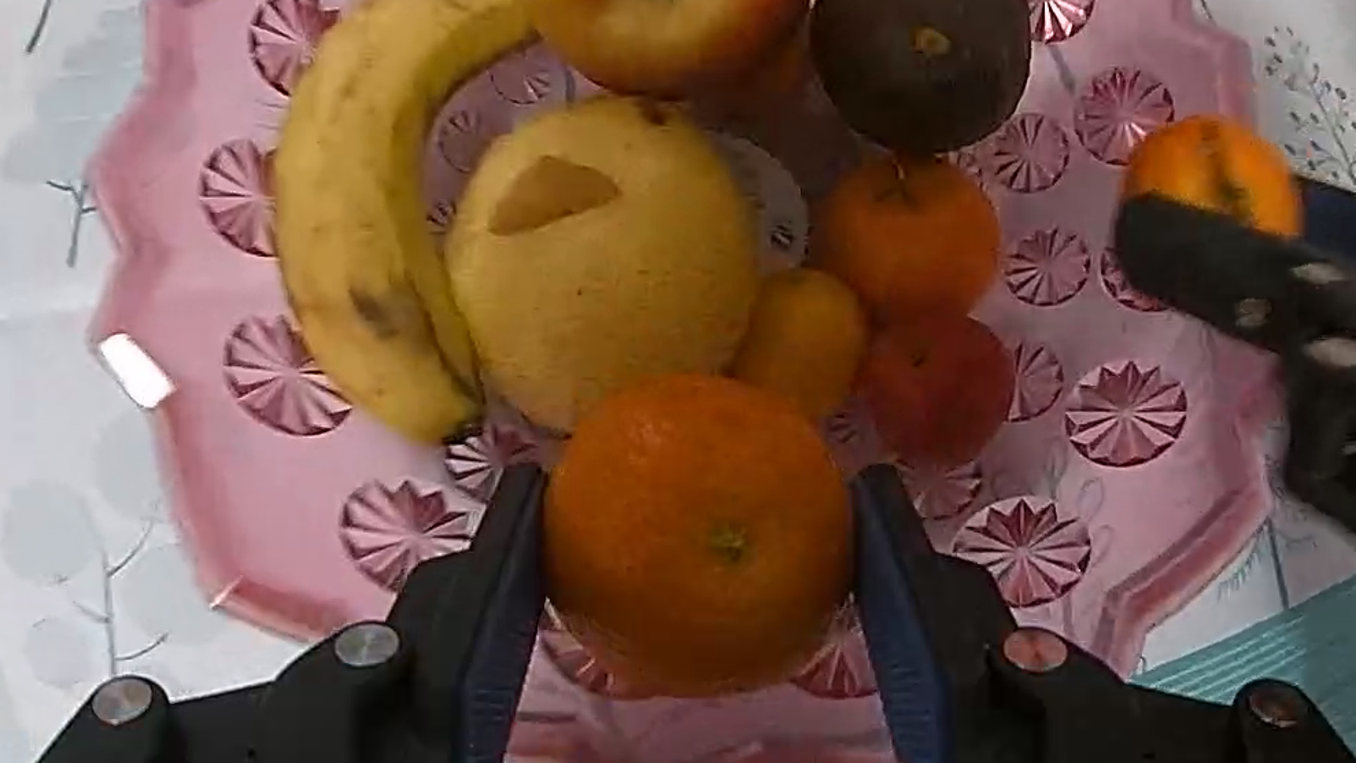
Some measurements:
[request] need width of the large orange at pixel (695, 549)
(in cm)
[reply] 4.0 centimeters or so.
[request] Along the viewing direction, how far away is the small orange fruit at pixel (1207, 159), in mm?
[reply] Around 135 millimeters.
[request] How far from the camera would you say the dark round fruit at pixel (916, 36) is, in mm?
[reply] Around 163 millimeters.
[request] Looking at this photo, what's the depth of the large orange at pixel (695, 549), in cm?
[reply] The depth is 9.9 centimeters.
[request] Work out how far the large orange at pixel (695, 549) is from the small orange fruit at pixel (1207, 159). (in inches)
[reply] That's roughly 4.6 inches.
